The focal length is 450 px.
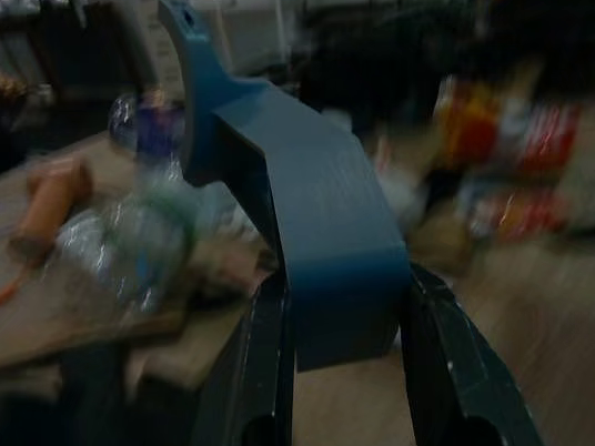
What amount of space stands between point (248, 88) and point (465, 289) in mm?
192

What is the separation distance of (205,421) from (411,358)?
4.5 cm

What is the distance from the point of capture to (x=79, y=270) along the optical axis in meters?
0.279

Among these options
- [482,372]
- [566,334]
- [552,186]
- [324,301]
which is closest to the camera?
[482,372]

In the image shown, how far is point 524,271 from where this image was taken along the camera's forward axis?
0.902 ft

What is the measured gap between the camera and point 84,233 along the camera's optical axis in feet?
0.936

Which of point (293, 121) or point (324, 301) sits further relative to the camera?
point (293, 121)

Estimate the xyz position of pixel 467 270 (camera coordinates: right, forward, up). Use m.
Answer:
(0.108, 0.283, -0.030)

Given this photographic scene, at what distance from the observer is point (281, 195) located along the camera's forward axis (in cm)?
10.3

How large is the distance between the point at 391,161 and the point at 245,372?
357 millimetres

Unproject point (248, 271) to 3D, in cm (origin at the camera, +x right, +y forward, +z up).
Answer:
(-3.4, 31.1, -3.3)

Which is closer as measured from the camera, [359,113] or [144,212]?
[144,212]

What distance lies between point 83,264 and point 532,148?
31.6cm

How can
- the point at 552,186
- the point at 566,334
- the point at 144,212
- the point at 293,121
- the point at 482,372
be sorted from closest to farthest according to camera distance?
the point at 482,372 < the point at 293,121 < the point at 566,334 < the point at 144,212 < the point at 552,186

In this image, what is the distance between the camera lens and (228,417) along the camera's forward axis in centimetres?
6.5

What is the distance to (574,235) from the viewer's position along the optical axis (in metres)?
0.293

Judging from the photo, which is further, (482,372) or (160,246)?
(160,246)

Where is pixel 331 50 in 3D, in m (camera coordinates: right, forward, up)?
(0.032, 0.423, 0.162)

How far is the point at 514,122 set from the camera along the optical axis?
13.00 inches

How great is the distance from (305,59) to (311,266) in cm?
39.4

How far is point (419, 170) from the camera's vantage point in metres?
0.389

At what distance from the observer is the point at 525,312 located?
0.811 feet

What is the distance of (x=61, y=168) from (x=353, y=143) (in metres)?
0.416
